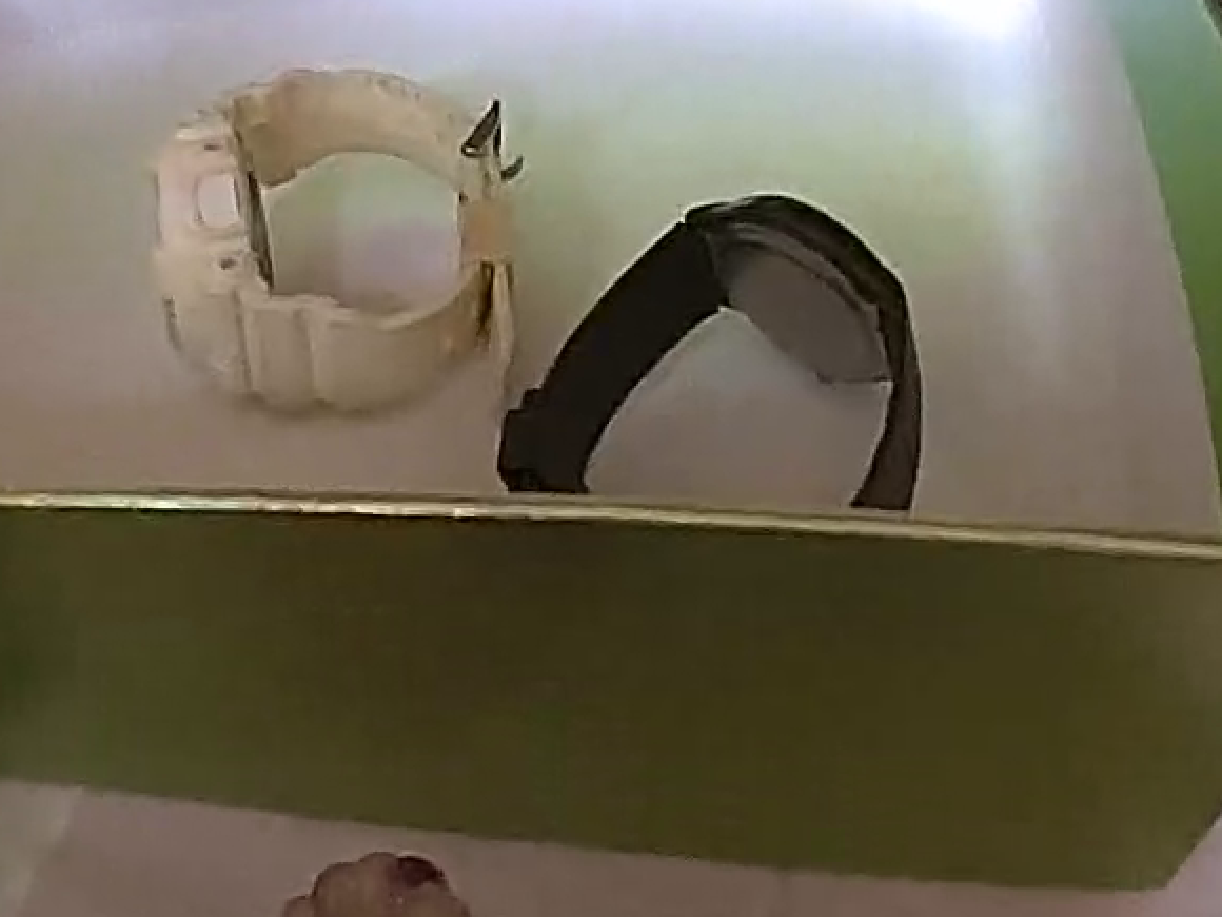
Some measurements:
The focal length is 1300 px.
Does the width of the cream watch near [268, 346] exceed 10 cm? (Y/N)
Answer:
N
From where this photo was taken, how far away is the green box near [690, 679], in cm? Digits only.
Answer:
12.0
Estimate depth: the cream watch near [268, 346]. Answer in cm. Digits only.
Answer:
19.4
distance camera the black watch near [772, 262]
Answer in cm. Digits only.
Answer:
17.3
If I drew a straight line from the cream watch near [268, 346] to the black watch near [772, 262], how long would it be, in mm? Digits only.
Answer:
76
